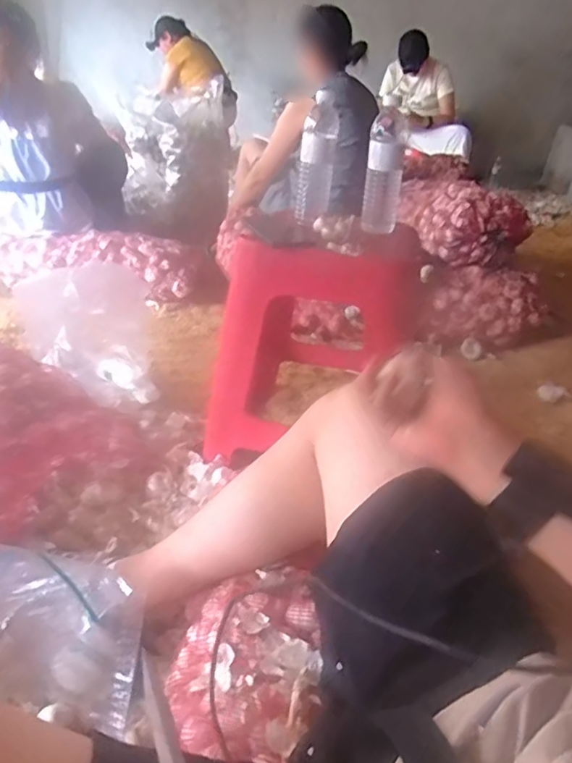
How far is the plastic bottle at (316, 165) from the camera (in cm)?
98.0
